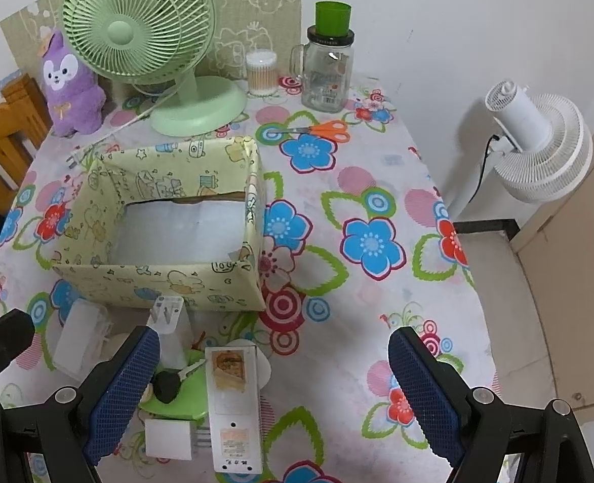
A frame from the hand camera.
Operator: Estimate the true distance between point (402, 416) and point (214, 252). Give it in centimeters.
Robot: 26.9 cm.
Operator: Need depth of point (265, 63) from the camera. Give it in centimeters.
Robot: 46.5 cm.
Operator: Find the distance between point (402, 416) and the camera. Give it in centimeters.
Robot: 26.2 cm.
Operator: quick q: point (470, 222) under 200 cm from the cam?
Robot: Yes.
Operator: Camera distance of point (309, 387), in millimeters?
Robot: 278 mm.
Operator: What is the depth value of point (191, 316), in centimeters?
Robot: 31.0 cm.
